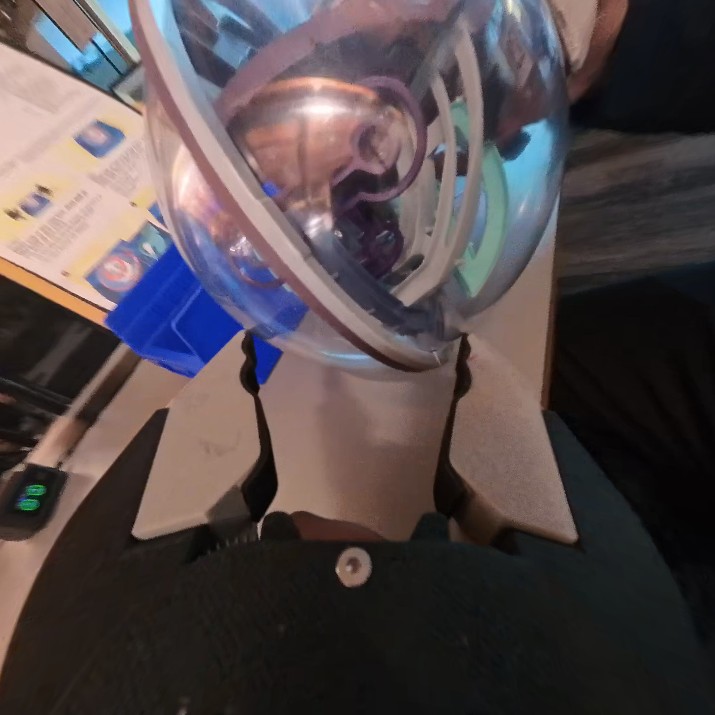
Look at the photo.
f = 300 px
point <673, 457> vs point <34, 307> farther ... Point <34, 307>
point <15, 9> depth ... 4.207 m
distance camera to point <166, 240> ... 0.432 m
spatial distance point <673, 457> to point <519, 356> ... 0.254 m
measured distance point <15, 9> to point <354, 286> ... 7.982 m
point <230, 88> camera depth ... 0.069 m
distance camera to point <354, 286> ... 0.078 m
